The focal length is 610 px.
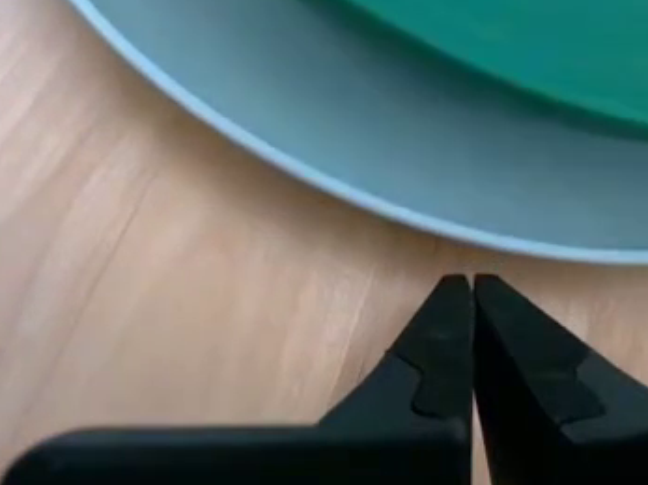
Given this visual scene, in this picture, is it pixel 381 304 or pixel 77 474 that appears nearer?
pixel 77 474

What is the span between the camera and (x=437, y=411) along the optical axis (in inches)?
2.41

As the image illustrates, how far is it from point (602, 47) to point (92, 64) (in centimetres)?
10.4

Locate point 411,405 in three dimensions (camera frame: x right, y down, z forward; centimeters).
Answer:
(0.9, 1.7, 6.3)

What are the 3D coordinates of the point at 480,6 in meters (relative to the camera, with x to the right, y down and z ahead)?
(0.033, -0.050, 0.125)

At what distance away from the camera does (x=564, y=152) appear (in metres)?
0.120

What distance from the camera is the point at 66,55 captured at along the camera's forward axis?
0.395 feet

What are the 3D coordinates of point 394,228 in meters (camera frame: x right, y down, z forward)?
(0.014, -0.003, 0.118)

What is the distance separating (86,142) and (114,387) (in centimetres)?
4.4

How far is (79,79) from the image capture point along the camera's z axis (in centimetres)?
11.9

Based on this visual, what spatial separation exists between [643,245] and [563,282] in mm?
17

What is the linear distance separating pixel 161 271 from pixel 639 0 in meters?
0.119

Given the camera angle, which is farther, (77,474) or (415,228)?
(415,228)

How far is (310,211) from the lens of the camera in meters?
0.117

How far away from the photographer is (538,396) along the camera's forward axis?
64 mm

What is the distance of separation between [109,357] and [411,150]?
0.209 feet

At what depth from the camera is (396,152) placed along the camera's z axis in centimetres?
11.5

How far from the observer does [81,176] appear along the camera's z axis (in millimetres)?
114

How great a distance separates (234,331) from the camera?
110 mm

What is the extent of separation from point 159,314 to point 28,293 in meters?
0.021
